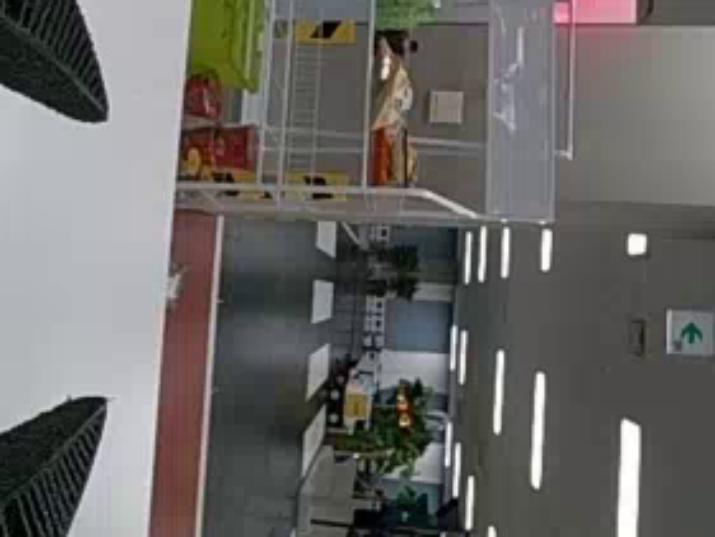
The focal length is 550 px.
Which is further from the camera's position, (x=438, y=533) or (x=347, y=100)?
(x=438, y=533)

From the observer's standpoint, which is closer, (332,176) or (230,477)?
(332,176)

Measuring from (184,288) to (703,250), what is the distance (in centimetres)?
283.6

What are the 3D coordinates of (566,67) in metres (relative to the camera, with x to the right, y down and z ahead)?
(0.767, -0.744, 2.060)

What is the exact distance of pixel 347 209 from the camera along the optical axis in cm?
244.3

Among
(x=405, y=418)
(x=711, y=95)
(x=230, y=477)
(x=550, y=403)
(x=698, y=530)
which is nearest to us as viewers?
(x=711, y=95)

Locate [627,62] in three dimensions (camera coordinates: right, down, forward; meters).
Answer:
(1.012, -0.778, 2.110)

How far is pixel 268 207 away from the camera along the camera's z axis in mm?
2536

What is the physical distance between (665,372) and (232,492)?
9.500ft

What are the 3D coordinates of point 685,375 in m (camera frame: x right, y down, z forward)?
(1.897, 0.619, 3.296)

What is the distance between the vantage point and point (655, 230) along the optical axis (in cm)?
261.4

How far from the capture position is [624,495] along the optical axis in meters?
3.971

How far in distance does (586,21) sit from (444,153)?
0.748 metres

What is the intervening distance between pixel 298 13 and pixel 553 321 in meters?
4.828

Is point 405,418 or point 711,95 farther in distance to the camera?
point 405,418

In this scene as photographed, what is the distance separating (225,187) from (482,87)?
1.177 m

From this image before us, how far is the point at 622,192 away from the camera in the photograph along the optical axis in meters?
2.067

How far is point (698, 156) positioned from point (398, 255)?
9.619 meters

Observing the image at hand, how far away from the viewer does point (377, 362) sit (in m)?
10.869

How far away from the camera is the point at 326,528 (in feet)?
24.731

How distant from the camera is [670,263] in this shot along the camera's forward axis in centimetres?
355.8

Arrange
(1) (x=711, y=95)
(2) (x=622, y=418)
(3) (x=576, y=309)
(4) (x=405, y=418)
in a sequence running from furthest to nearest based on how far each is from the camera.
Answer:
(4) (x=405, y=418) → (3) (x=576, y=309) → (2) (x=622, y=418) → (1) (x=711, y=95)

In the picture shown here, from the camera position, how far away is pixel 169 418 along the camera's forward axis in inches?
102.99
